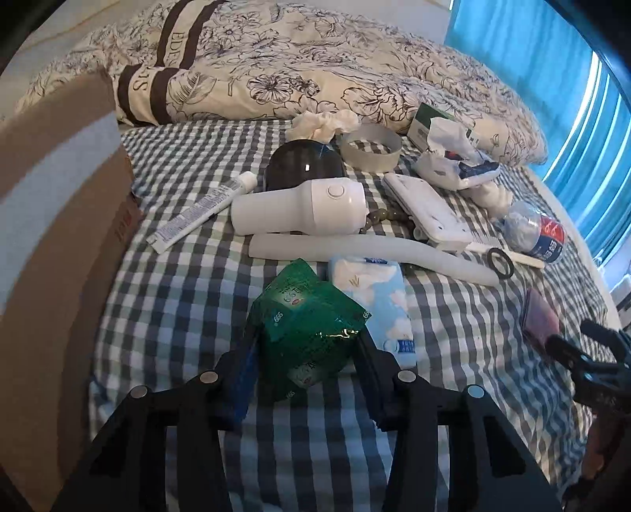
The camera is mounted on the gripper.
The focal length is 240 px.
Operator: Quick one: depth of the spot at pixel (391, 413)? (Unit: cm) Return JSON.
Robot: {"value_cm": 6.2}
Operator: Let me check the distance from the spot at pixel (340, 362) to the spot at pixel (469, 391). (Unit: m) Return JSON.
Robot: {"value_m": 0.061}
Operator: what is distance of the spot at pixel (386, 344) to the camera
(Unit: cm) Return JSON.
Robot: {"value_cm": 12.5}
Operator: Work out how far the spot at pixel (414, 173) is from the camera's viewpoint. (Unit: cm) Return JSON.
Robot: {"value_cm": 27.5}
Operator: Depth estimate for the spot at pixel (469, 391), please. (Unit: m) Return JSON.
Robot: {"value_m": 0.061}
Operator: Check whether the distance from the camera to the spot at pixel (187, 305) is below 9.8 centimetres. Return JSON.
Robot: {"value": false}
